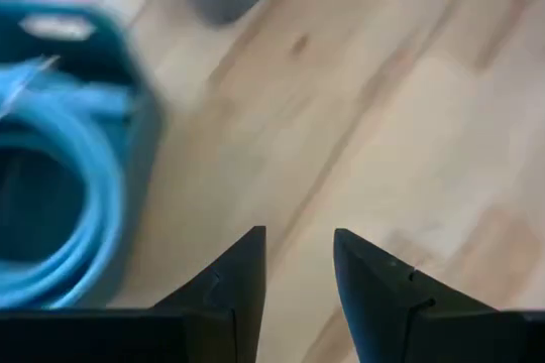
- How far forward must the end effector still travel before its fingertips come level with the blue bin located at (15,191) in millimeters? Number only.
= 112
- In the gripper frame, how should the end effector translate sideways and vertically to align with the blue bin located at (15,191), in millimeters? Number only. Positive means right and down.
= (-187, 25)
